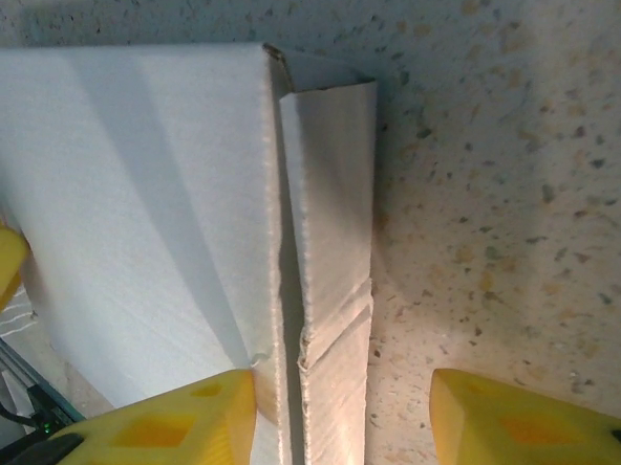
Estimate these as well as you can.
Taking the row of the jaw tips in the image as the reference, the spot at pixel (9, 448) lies below it.
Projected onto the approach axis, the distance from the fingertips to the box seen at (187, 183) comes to 2 cm.
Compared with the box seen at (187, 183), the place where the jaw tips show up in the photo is lower.
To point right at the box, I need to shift 3 cm left and 4 cm up.
